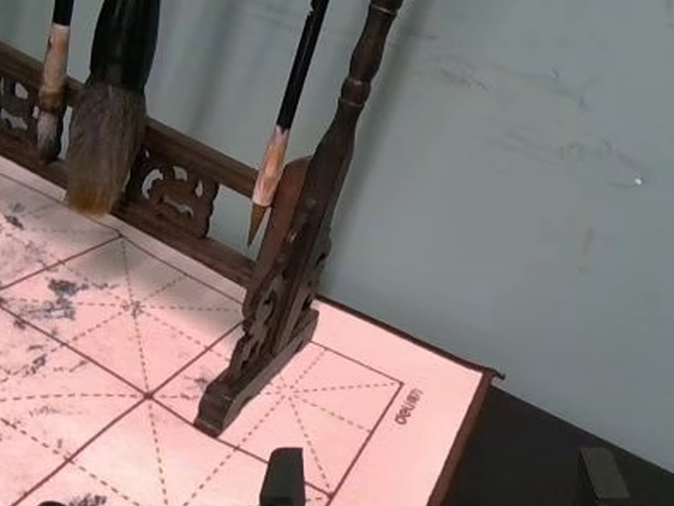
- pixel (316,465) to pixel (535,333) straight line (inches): 6.8
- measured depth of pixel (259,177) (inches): 12.2
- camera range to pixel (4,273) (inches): 14.8
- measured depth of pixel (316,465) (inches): 12.6
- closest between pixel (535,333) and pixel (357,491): pixel (357,491)
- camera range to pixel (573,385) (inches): 16.4
